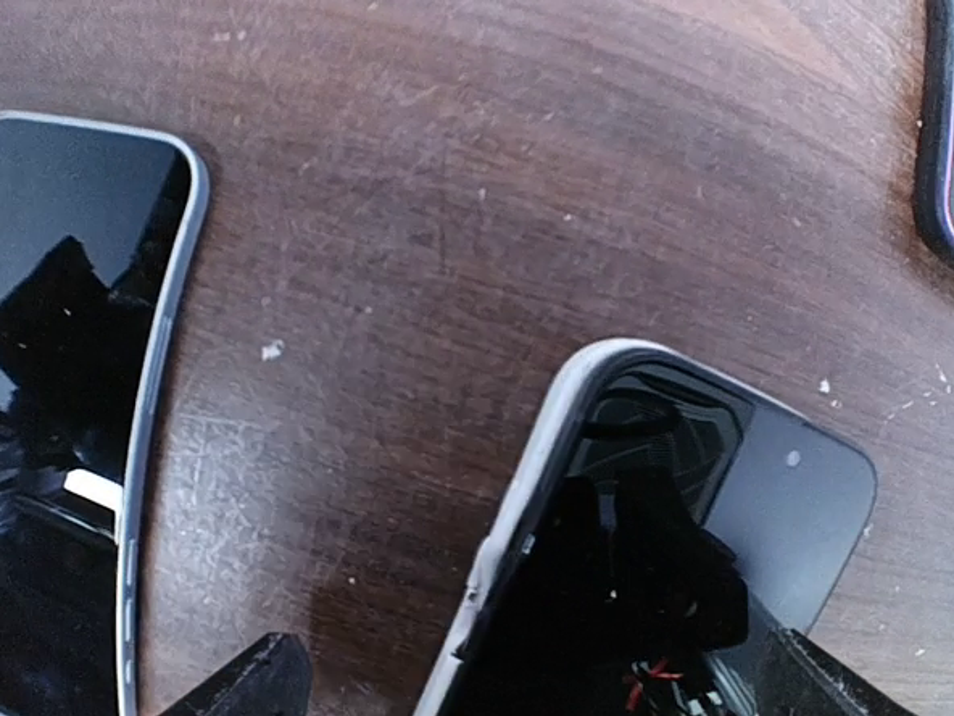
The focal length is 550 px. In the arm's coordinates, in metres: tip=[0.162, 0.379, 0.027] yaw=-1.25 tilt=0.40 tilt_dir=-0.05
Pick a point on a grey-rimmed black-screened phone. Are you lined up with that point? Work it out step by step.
Grey-rimmed black-screened phone: pixel (643, 599)
Spot straight below the gripper: (526, 656)
Gap right in the picture ~ 0.024 m
Gap up in the picture ~ 0.011 m
Picture right, in the arm's axes = (cos(yaw), sin(yaw)) = (cos(-1.25), sin(-1.25)) = (0.315, -0.949)
Picture up, in the arm's axes = (-sin(yaw), cos(yaw)) = (0.949, 0.315)
Move = gap right * picture right + gap up * picture up = 0.024 * (0.315, -0.949) + 0.011 * (0.949, 0.315) = (0.018, -0.019) m
New position = tip + move = (0.162, 0.379) + (0.018, -0.019) = (0.180, 0.360) m
Length of the move = sqrt(0.018**2 + (-0.019)**2) = 0.026 m
Lined up (within 0.02 m)? 0.026 >= 0.02, so no
